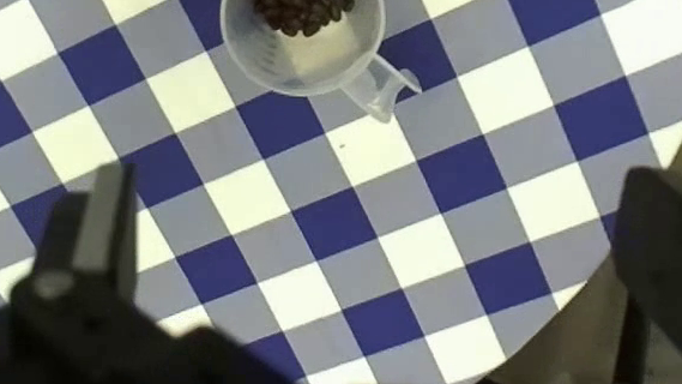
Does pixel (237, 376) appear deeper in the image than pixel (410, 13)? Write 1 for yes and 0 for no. 0
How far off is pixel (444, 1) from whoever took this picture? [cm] Pixel (444, 1) sits about 52.3 cm away.
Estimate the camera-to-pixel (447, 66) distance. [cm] It's 54.1 cm away.
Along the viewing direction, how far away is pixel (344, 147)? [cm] 56.4 cm, roughly.
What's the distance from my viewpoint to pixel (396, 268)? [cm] The depth is 60.2 cm.
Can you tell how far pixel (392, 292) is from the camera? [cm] Maybe 61.0 cm.
